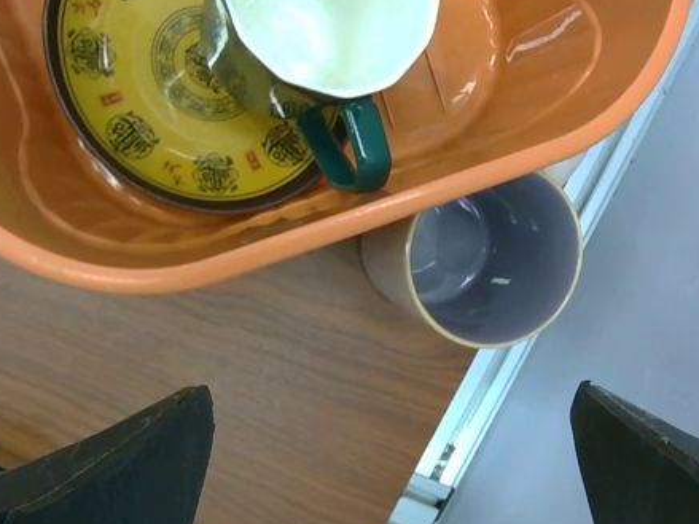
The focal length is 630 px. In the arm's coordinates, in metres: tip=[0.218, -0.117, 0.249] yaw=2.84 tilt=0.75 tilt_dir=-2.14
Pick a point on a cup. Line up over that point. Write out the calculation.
Cup: at (484, 265)
Where the gripper would land: (302, 291)
Error right in the image ≈ 0.111 m
Error up in the image ≈ 0.015 m
Image right, in the arm's axes = (cos(yaw), sin(yaw)) = (cos(2.84), sin(2.84)) = (-0.955, 0.297)
Image up, in the arm's axes = (-sin(yaw), cos(yaw)) = (-0.297, -0.955)
Move = error right × image right + error up × image up = 0.111 × (-0.955, 0.297) + 0.015 × (-0.297, -0.955) = (-0.110, 0.019) m
Goal = tip + move = (0.218, -0.117) + (-0.110, 0.019) = (0.108, -0.098) m
Distance to move = √((-0.110)² + 0.019²) = 0.112 m
Lined up before moving (within 0.02 m)? 0.112 ≥ 0.02, so no
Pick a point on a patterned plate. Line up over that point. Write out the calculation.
Patterned plate: at (140, 97)
Where the gripper would land: (302, 291)
Error right in the image ≈ -0.080 m
Error up in the image ≈ 0.102 m
Image right, in the arm's axes = (cos(yaw), sin(yaw)) = (cos(2.84), sin(2.84)) = (-0.955, 0.297)
Image up, in the arm's axes = (-sin(yaw), cos(yaw)) = (-0.297, -0.955)
Move = error right × image right + error up × image up = -0.080 × (-0.955, 0.297) + 0.102 × (-0.297, -0.955) = (0.046, -0.121) m
Goal = tip + move = (0.218, -0.117) + (0.046, -0.121) = (0.264, -0.238) m
Distance to move = √(0.046² + (-0.121)²) = 0.129 m
Lined up before moving (within 0.02 m)? 0.129 ≥ 0.02, so no
